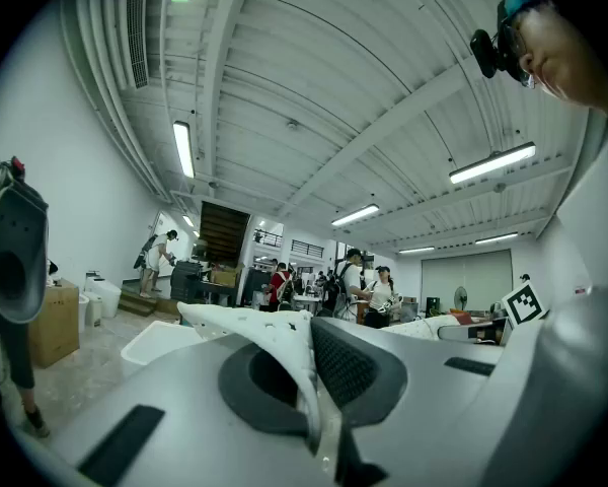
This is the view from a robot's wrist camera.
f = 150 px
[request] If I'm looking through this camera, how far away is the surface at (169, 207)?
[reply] 3.48 meters.
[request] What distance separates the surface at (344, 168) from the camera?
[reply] 2.13 meters.
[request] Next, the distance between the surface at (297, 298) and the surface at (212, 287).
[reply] 1.93 meters.
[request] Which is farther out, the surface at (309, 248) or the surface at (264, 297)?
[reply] The surface at (309, 248).
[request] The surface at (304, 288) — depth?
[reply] 4.38 meters.
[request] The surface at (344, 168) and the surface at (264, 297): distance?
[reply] 2.69 meters.
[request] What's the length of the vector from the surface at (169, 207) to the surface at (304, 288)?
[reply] 4.61 meters.
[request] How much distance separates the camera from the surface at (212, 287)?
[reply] 2.57 meters.
